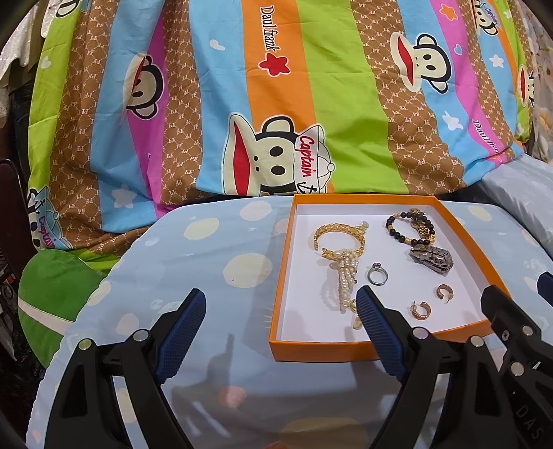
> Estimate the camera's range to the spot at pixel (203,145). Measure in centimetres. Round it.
43 cm
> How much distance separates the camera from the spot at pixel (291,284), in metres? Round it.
0.20 m
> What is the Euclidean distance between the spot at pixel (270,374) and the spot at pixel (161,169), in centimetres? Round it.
48 cm
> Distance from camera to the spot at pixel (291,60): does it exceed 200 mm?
yes
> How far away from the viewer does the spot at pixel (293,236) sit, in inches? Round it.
10 in
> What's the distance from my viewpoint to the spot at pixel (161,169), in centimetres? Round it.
46 cm
